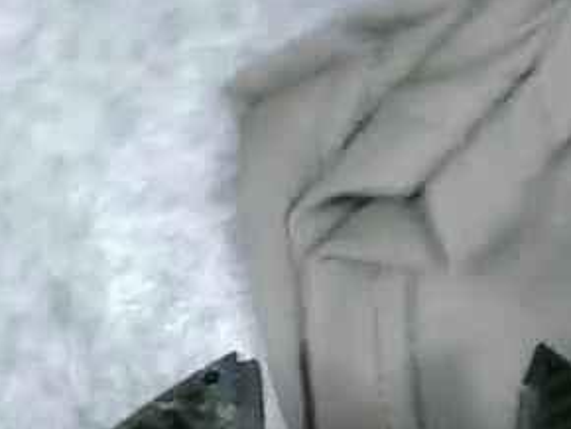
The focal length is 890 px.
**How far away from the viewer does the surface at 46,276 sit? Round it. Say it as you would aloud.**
fifteen centimetres

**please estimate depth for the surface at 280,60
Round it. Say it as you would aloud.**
thirteen centimetres

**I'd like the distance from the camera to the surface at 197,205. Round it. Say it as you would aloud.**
fourteen centimetres

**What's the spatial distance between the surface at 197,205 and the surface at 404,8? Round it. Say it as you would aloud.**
four centimetres

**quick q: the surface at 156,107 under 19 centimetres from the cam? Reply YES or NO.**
YES

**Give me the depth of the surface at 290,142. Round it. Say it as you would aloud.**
thirteen centimetres

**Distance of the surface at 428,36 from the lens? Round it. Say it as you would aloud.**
thirteen centimetres

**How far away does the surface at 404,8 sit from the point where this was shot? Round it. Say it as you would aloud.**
twelve centimetres

